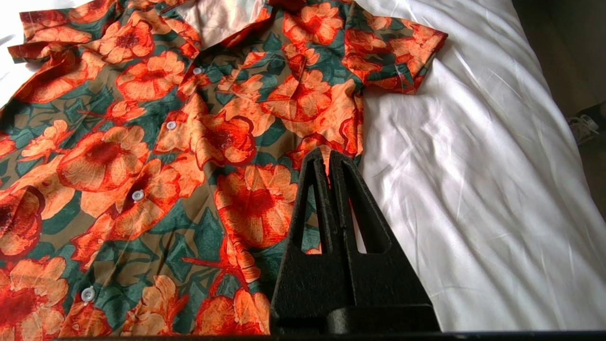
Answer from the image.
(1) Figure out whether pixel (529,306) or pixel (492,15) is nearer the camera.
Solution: Pixel (529,306)
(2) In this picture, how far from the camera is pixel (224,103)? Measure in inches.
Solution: 16.7 inches
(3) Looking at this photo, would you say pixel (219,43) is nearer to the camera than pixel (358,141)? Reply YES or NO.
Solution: NO
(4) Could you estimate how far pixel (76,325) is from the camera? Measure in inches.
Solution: 11.0 inches
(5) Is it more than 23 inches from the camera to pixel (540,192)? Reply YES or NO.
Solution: NO
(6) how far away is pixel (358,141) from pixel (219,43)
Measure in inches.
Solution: 10.8 inches
